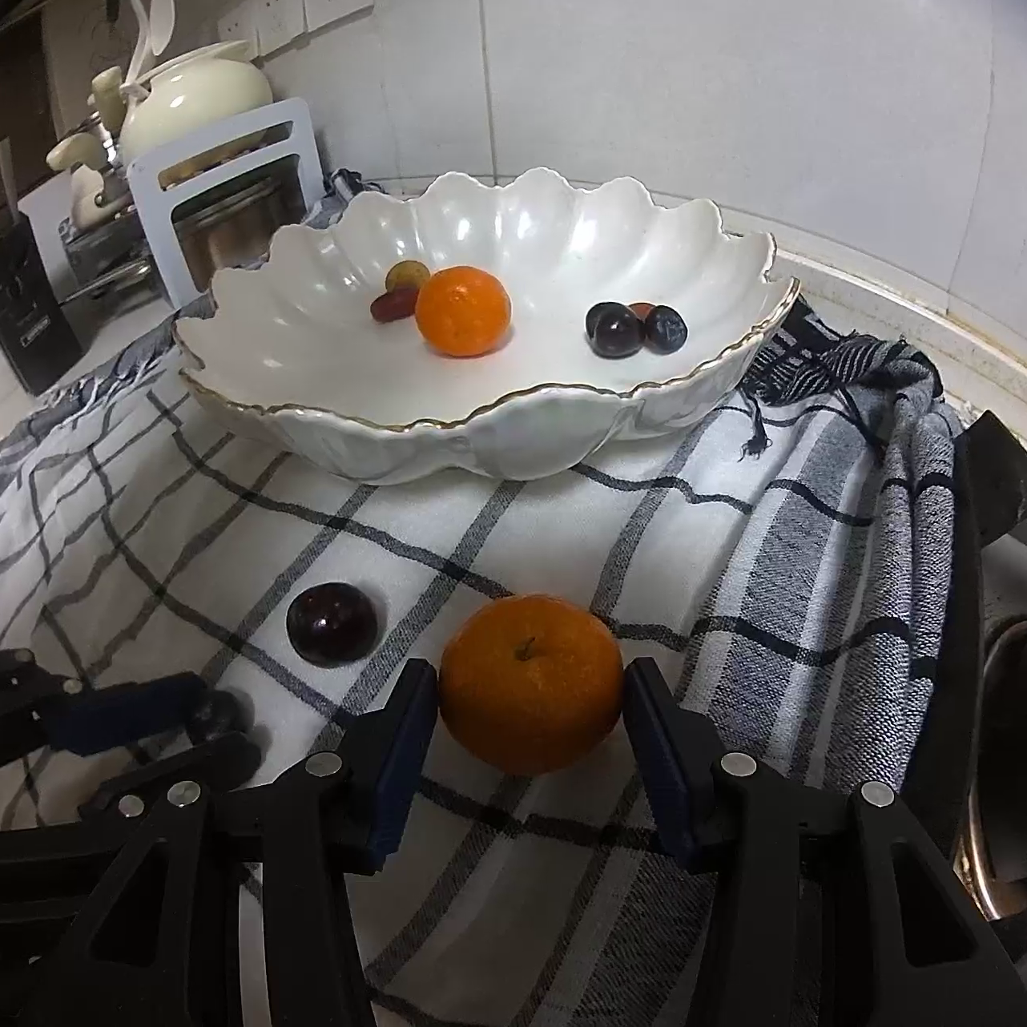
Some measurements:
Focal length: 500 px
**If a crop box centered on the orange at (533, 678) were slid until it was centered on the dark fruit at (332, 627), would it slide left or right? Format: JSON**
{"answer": "left"}

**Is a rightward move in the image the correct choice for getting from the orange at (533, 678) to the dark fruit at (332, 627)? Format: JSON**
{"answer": "no"}

